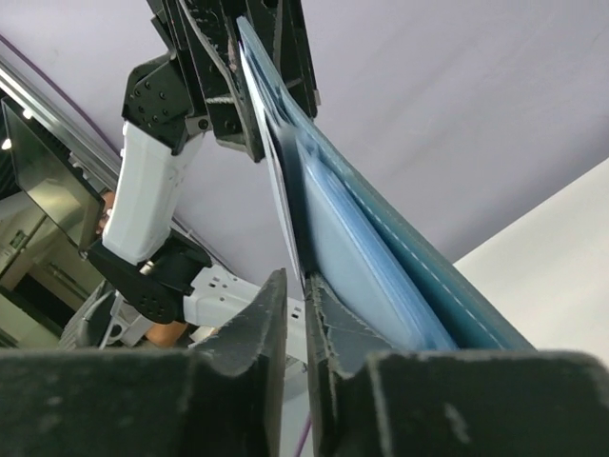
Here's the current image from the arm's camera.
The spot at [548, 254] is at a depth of 54.8 centimeters.
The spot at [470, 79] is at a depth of 62.1 centimeters.
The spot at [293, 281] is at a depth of 81.3 centimeters.
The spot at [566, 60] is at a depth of 59.2 centimeters.
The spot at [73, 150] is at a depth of 73.6 centimeters.
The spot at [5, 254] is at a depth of 448.8 centimeters.
